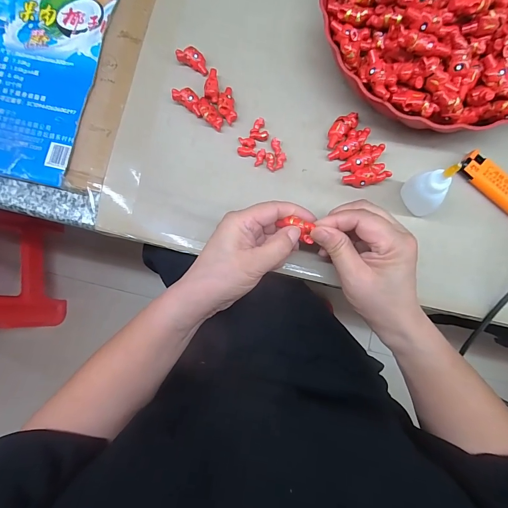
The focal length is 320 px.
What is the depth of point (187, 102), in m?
0.32
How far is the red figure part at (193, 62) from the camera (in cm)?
33.0
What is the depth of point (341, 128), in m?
0.30
